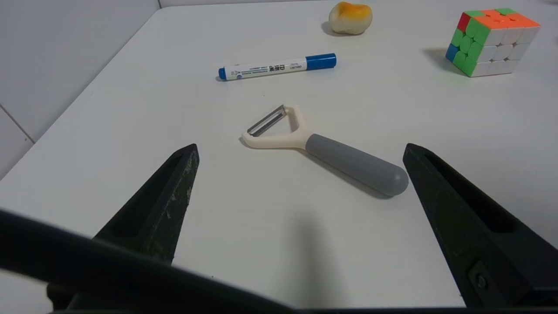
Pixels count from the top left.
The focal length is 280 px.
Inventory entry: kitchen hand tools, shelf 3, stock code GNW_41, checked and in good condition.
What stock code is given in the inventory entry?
The stock code is GNW_41.
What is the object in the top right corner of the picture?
A Rubik's cube
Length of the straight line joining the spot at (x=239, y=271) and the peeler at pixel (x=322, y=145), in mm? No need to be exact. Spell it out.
One hundred thirty-seven millimetres
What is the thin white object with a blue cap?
A marker pen
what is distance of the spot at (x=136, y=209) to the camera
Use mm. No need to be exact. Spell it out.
Ninety-three millimetres
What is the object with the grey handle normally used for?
Peeling vegetables and fruit
